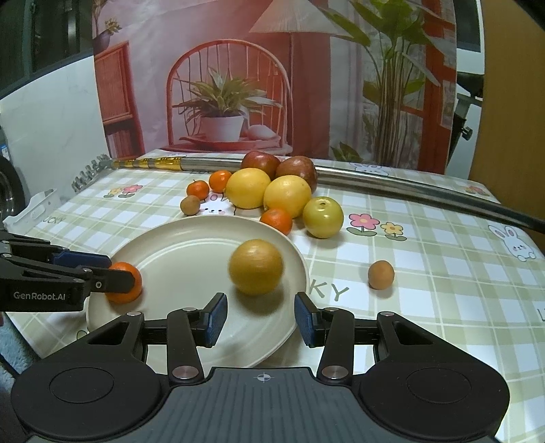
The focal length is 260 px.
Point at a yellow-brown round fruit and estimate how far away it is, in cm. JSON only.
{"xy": [256, 266], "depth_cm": 18.7}
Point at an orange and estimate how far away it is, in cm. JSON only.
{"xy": [125, 298], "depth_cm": 20.2}
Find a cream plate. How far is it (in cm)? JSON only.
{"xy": [184, 245], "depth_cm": 27.7}
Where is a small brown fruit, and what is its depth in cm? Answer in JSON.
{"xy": [380, 274], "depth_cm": 20.9}
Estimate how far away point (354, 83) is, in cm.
57.6
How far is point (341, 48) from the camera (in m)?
0.525
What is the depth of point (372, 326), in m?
0.086
